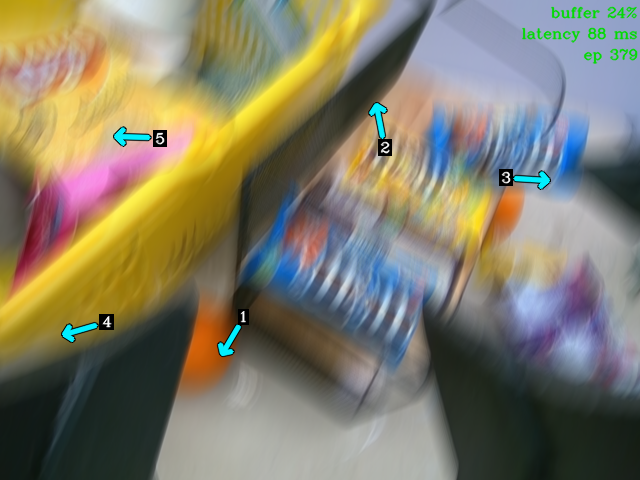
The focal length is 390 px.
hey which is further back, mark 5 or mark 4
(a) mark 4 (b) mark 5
b
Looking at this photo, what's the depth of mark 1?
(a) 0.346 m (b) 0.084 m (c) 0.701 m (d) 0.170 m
a
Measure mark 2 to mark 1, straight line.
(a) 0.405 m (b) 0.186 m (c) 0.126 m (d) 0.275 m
d
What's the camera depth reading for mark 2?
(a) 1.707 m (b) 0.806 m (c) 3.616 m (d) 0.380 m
d
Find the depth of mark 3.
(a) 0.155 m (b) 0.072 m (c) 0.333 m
c
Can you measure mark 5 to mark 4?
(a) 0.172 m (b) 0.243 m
a
